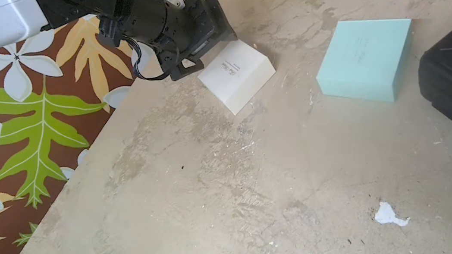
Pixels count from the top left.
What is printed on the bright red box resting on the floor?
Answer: No red box is visible; the boxes are white and pale turquoise.
Determine the physical width of the white box at column 238, row 74. Roughly is fine.
Answer: around 9 cm
Tell me the distance from the viewpoint to the white box at column 238, row 74. Roughly is fine.
Answer: around 45 cm
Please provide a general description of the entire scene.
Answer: The view looks down on a mottled beige surface holding a white box, a pale turquoise box and a small white scrap. A black gripper-like device reaches in from the top, near the white box. On the left is a brown patterned fabric or mat with green, orange and white leaf and flower shapes, and a dark object is partly visible at the right edge.
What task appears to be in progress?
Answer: Possibly picking up or moving a box.
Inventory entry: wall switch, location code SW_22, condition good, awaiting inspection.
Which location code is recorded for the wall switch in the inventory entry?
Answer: The recorded location code for the wall switch is SW_22.
